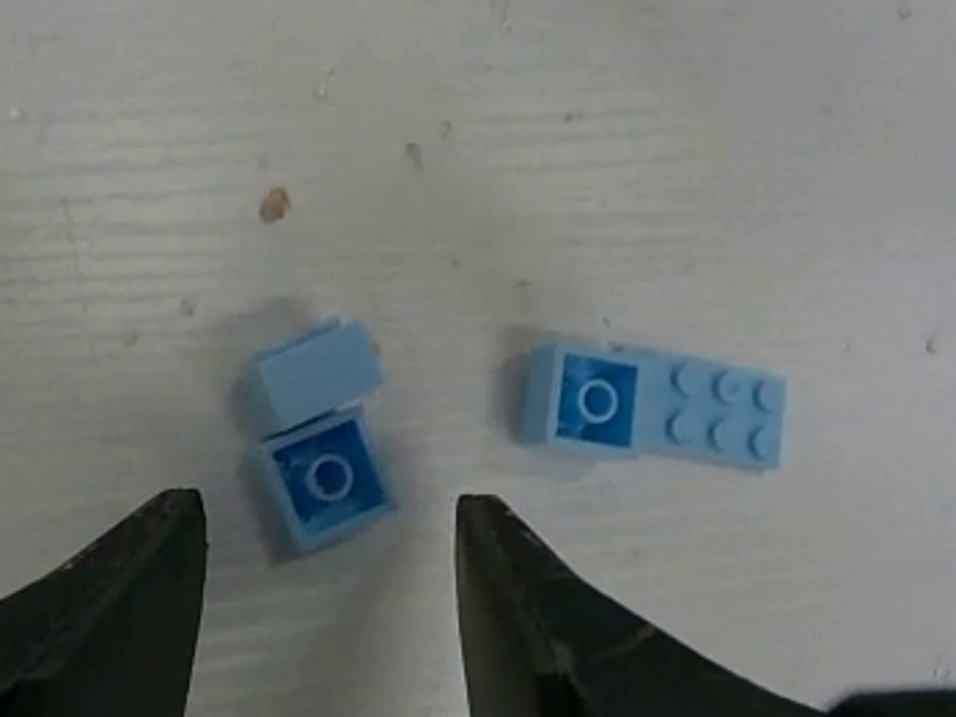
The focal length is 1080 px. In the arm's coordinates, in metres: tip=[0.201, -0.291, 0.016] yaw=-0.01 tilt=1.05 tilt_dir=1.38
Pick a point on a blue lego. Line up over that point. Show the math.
Blue lego: at (320, 479)
Going straight down, the gripper lands at: (338, 517)
Offset right in the image ≈ -0.002 m
Offset up in the image ≈ 0.006 m
Image right, in the arm's axes = (cos(yaw), sin(yaw)) = (cos(-0.01), sin(-0.01)) = (1.000, -0.010)
Image up, in the arm's axes = (-sin(yaw), cos(yaw)) = (0.010, 1.000)
Move = offset right × image right + offset up × image up = -0.002 × (1.000, -0.010) + 0.006 × (0.010, 1.000) = (-0.002, 0.006) m
Target = tip + move = (0.201, -0.291) + (-0.002, 0.006) = (0.199, -0.285) m
Length of the move = √((-0.002)² + 0.006²) = 0.006 m
Lined up before the move (within 0.02 m)? 0.006 < 0.02, so yes
